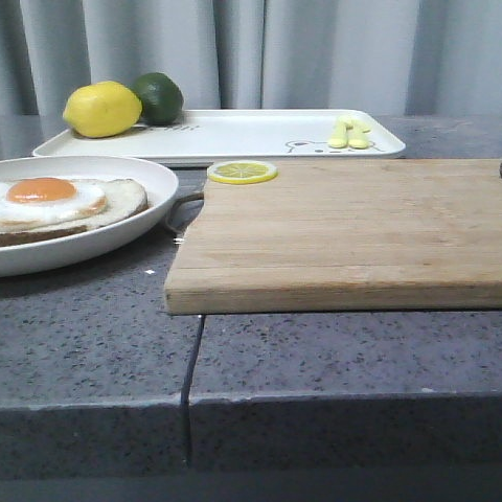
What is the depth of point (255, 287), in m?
0.26
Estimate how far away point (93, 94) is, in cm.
59.1
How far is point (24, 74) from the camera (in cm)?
86.0
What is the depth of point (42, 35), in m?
0.76
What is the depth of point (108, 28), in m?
0.74
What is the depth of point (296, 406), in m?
0.21
